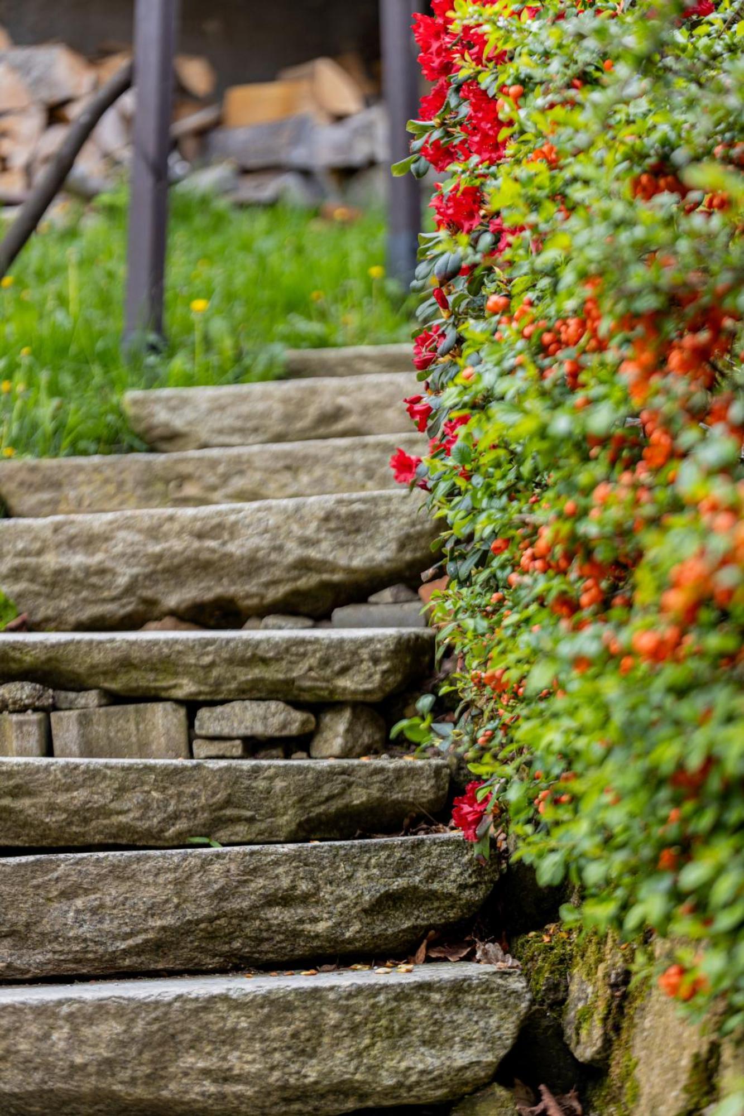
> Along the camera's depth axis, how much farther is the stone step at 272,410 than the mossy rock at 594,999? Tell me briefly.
The stone step at 272,410 sits 124cm further back.
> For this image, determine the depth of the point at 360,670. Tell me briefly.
The camera is 271cm from the point at 360,670.
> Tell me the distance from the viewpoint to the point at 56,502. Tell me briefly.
It's 330cm away.
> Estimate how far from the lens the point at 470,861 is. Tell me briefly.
249cm from the camera.
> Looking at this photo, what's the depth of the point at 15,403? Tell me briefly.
353cm or so.
